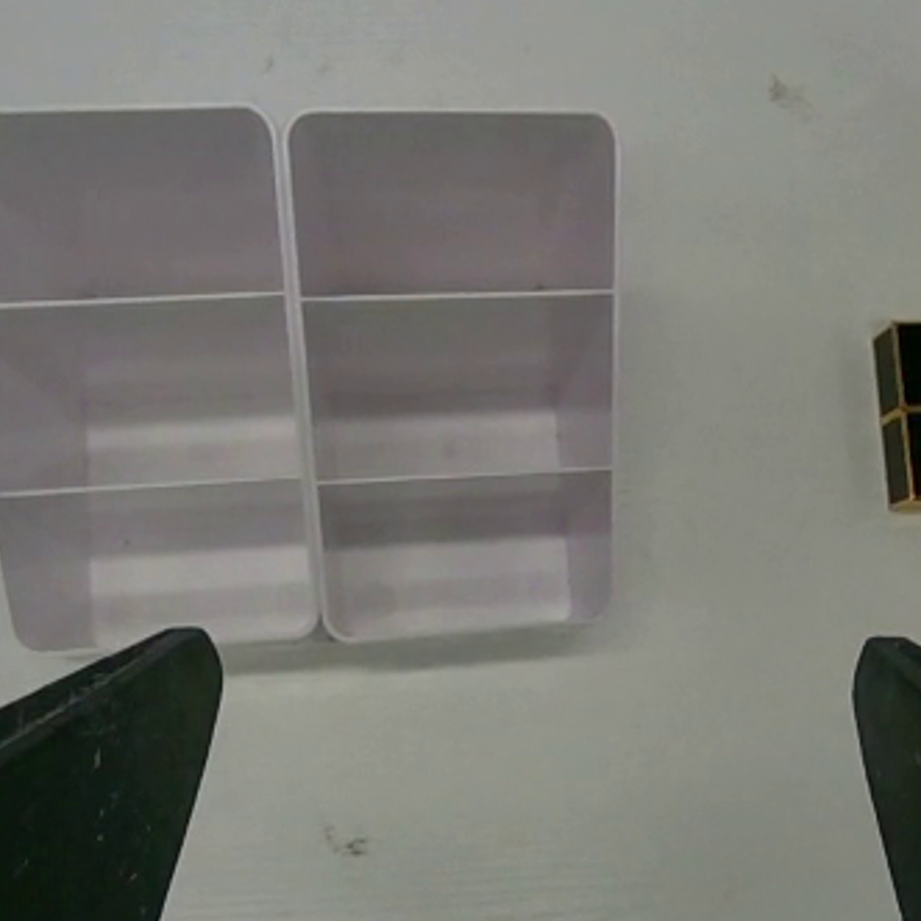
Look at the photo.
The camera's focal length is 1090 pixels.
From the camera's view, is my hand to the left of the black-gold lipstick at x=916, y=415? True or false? True.
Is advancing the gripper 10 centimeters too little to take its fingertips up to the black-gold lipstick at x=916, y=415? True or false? True.
